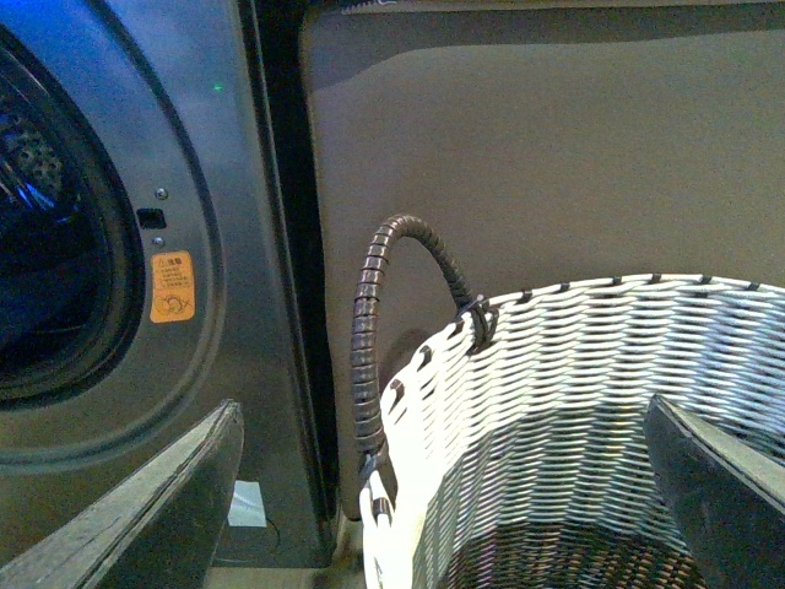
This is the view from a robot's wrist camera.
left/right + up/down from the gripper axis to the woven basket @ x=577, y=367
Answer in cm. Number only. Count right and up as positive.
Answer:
13.8, -17.0
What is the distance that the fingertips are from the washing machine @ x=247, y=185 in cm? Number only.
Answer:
28.7
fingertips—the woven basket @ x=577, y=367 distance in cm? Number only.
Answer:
32.0
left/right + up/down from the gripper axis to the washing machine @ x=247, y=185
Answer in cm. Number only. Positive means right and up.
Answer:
-11.2, -3.2
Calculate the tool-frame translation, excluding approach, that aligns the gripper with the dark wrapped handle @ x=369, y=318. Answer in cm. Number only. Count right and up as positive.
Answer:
-1.8, -3.8
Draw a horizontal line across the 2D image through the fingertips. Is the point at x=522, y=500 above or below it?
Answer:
below
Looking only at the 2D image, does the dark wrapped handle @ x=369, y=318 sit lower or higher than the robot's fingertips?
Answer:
higher
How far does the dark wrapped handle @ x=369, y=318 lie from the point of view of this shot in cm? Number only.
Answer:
20.2
